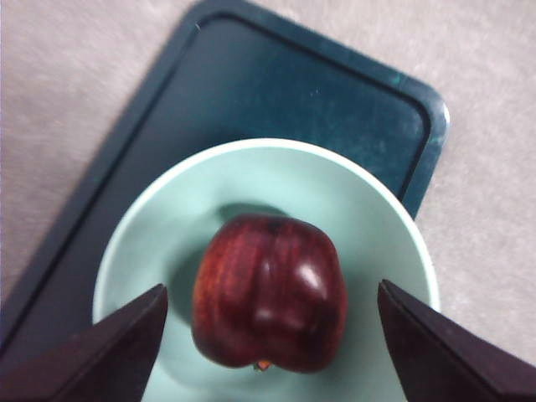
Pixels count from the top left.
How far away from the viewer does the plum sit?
Around 142 mm.
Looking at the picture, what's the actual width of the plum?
Around 61 mm.
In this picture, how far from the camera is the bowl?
Around 159 mm.
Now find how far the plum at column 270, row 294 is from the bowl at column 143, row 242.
Around 58 mm.
